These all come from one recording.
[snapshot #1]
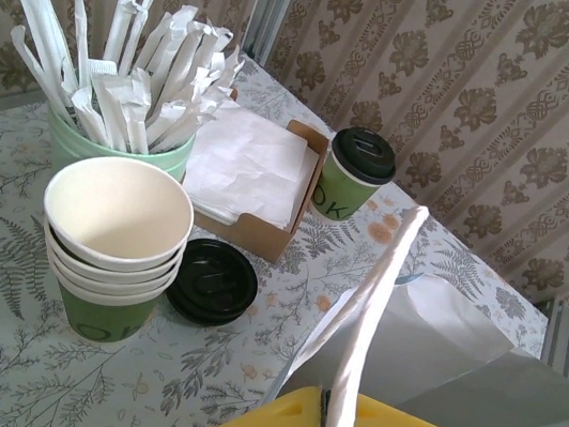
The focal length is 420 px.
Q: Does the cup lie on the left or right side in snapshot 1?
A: Left
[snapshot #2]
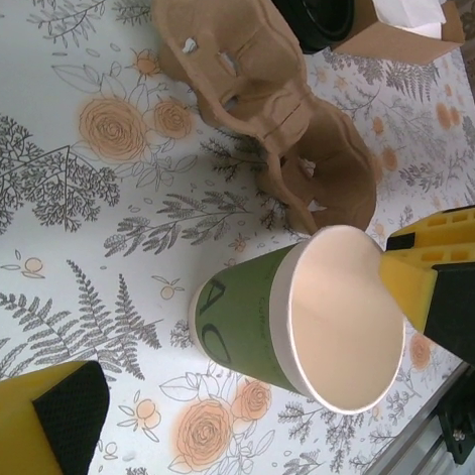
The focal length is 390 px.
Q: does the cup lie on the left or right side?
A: Right
